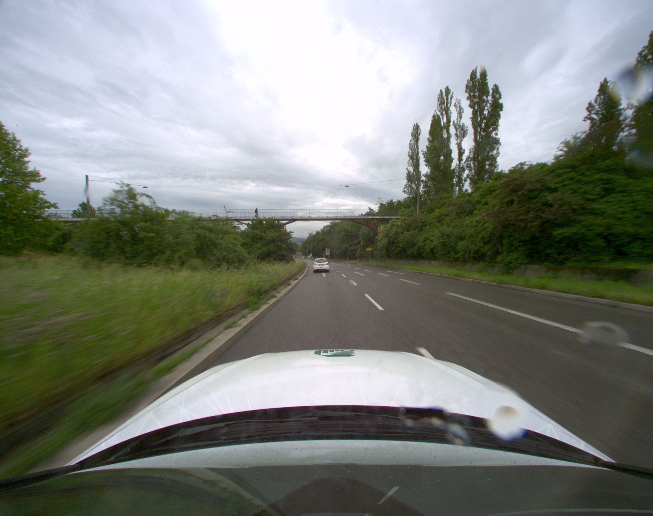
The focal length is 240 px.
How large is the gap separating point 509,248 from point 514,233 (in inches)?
36.4

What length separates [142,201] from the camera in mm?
11289

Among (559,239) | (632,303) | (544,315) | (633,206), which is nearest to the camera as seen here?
(544,315)

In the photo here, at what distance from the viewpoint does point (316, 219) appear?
41095 mm

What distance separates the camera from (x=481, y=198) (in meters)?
20.8

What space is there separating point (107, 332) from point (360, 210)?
40203 millimetres

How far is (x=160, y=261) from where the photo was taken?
31.5ft

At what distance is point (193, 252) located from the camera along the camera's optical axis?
1104 cm

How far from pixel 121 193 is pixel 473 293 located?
576 inches

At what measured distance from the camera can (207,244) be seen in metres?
11.6

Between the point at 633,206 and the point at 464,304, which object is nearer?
the point at 464,304

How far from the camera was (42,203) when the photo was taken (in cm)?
2421

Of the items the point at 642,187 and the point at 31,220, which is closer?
the point at 642,187

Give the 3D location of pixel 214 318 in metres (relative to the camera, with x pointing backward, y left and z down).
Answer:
(-5.15, 2.45, 1.28)

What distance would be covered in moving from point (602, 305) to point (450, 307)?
13.7 feet

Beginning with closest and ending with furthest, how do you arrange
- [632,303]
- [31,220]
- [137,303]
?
[137,303], [632,303], [31,220]

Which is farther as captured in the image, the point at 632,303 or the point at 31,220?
the point at 31,220

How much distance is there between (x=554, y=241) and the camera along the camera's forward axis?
11.6 metres

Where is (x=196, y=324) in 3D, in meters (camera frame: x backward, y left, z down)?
(-4.43, 2.44, 1.22)

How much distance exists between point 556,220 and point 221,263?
14.9m

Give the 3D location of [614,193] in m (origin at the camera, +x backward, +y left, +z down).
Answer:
(-10.38, -12.04, -2.66)

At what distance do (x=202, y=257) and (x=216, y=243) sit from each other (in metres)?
1.20

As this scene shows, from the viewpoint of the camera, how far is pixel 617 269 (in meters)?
8.74
